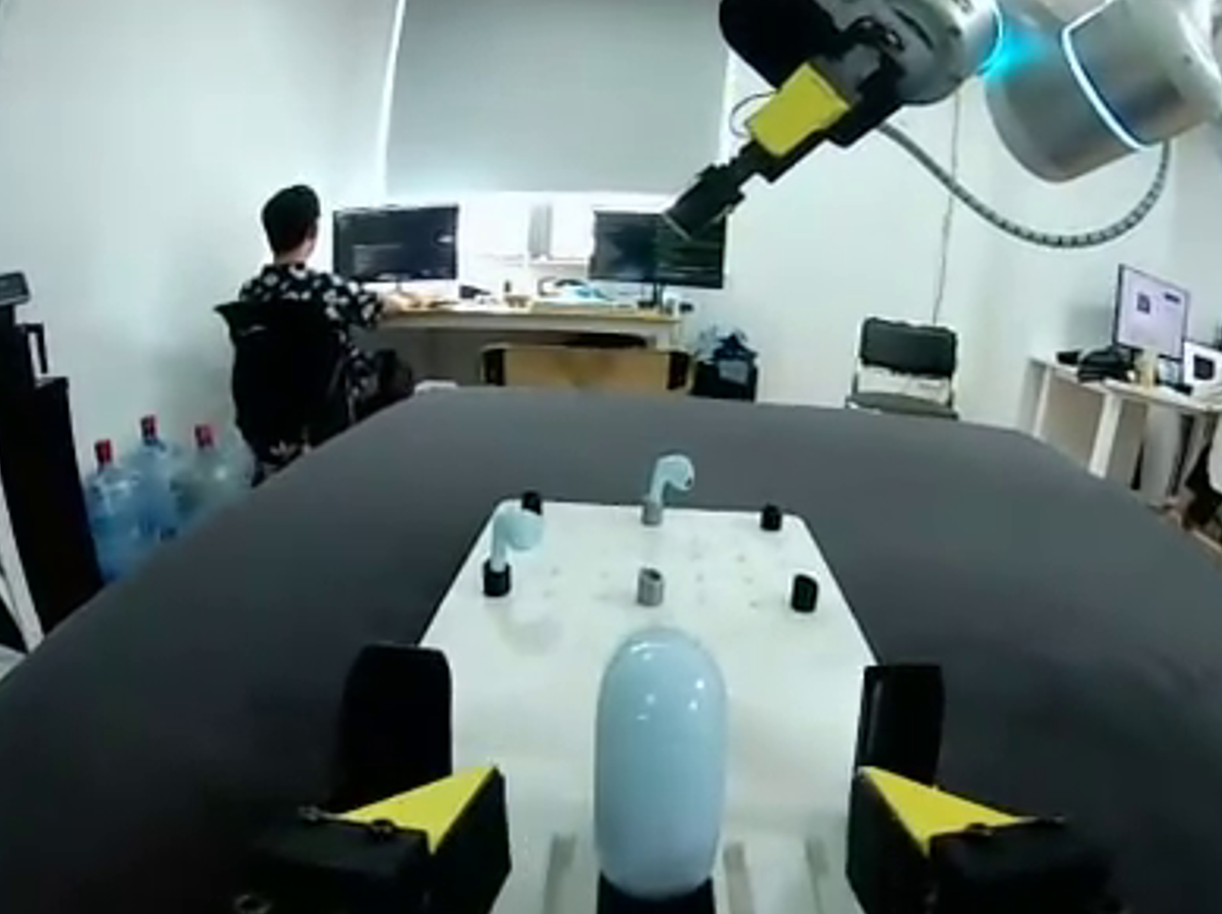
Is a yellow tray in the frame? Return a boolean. False
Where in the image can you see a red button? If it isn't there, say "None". None
How far should the jaws open to grab the earbud case (inches)? If it isn't there, say "None". 0.9 inches.
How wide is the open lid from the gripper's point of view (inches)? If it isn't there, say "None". None
